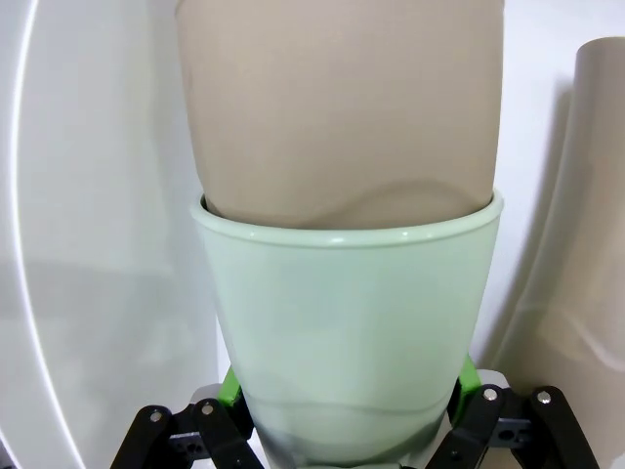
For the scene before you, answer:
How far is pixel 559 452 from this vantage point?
0.063 m

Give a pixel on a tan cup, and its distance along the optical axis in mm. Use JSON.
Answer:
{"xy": [342, 107], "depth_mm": 55}

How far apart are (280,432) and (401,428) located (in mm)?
33

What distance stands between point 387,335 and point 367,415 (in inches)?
1.01

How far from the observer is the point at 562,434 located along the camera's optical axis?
67mm

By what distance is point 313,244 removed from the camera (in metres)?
0.060

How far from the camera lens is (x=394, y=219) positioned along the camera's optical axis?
0.205ft

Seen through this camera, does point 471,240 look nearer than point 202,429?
Yes

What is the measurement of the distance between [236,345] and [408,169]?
0.183 feet

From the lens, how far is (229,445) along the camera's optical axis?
81 millimetres

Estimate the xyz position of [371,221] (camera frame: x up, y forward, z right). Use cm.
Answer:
(0.3, 6.2, 1.0)

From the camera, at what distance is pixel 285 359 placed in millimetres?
73

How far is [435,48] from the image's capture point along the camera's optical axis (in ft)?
0.164

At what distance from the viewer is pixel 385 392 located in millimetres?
75

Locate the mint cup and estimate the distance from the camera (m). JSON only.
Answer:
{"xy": [342, 332], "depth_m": 0.067}

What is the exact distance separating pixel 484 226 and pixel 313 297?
37 mm

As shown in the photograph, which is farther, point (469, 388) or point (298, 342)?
point (469, 388)

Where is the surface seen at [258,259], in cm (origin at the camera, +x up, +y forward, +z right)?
(-0.4, 6.5, -1.0)
